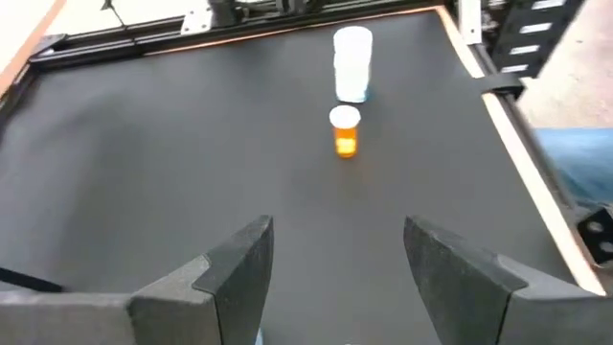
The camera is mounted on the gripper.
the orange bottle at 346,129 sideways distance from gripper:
28 millimetres to the right
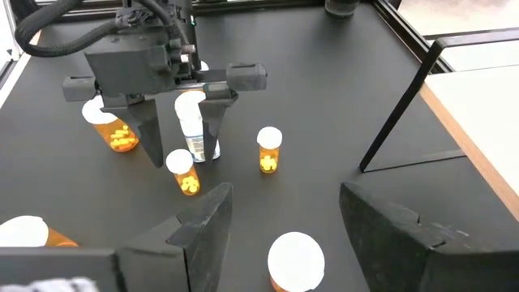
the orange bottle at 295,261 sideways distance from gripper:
17 millimetres to the right
